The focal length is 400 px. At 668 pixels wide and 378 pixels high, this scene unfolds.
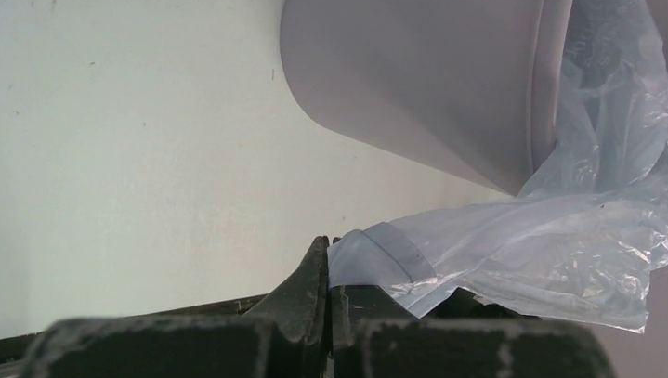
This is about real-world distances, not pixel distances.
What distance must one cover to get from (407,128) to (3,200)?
29.1 cm

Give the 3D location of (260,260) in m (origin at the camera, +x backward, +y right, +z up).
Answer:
(-0.437, -0.080, -0.079)

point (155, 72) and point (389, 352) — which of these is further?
point (155, 72)

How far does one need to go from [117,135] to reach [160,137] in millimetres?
33

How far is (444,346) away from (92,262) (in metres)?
0.367

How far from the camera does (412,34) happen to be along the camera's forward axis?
240 millimetres

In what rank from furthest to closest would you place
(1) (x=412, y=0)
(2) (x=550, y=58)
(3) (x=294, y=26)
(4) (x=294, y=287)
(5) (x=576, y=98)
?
(3) (x=294, y=26)
(1) (x=412, y=0)
(5) (x=576, y=98)
(2) (x=550, y=58)
(4) (x=294, y=287)

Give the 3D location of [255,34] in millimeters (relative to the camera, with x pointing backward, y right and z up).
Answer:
(-369, -72, 142)

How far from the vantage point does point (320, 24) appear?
325 millimetres

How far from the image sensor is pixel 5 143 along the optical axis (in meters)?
0.275

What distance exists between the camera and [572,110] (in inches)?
8.08

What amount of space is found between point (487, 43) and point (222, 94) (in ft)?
0.795

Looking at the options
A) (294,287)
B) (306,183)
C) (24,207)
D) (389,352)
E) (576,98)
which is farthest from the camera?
(306,183)

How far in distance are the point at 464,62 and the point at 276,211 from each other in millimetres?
272

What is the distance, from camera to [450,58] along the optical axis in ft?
0.724

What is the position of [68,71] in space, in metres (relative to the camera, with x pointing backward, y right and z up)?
(-0.287, -0.191, 0.085)

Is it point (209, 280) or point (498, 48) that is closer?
point (498, 48)

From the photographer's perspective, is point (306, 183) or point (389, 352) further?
point (306, 183)

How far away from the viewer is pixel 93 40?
0.292m

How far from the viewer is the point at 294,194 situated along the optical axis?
44.2 cm

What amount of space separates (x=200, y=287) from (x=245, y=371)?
39.8 centimetres

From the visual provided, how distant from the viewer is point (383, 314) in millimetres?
78

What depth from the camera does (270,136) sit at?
0.405 metres
